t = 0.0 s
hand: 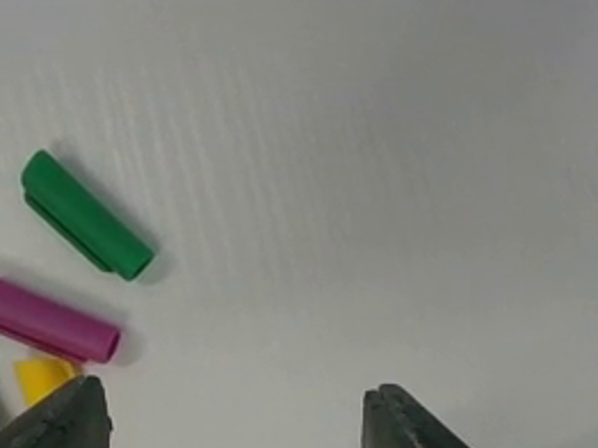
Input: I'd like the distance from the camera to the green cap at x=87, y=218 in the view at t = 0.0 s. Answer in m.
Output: 0.239 metres
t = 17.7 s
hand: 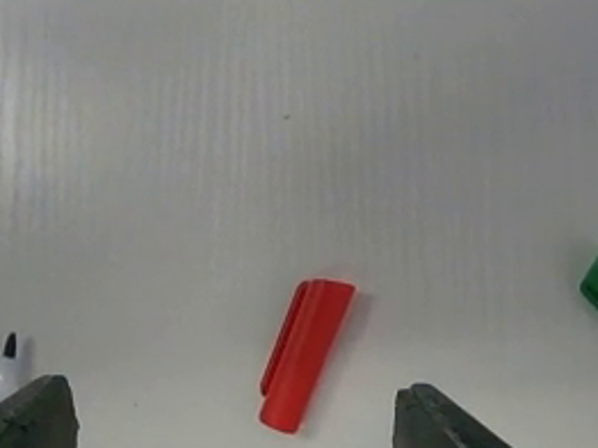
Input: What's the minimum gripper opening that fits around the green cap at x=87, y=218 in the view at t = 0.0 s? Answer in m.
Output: 0.015 metres
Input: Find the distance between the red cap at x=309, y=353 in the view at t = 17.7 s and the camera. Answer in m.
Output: 0.232 metres
